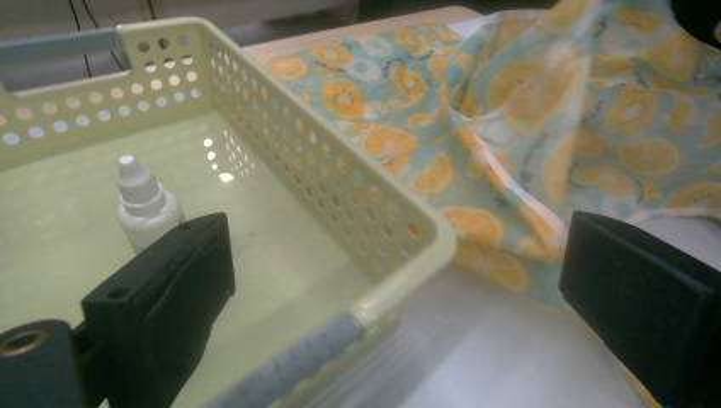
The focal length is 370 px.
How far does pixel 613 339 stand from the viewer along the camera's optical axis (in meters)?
0.077

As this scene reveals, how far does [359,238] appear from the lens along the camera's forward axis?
231 mm

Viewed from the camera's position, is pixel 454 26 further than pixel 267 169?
Yes

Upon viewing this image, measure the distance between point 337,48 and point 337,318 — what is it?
35.6 cm

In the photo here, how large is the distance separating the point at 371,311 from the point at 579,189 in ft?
0.856

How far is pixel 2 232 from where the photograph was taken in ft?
0.780

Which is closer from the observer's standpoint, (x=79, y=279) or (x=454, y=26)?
(x=79, y=279)

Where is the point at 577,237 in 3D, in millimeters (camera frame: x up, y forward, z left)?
(-8, 85, -50)

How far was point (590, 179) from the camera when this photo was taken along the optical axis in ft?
1.072

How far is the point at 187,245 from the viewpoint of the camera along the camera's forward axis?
73 millimetres

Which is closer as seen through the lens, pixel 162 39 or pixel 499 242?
pixel 499 242

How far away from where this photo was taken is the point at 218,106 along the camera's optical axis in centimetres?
34.0

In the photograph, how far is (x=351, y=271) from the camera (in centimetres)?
24.4

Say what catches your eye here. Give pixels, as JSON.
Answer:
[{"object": "bag", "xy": [594, 109]}]

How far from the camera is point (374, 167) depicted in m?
0.197

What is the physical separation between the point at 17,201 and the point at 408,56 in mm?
393

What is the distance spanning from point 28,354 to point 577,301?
10.3 cm

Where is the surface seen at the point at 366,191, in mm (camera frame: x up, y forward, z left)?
(7, 207, -3)
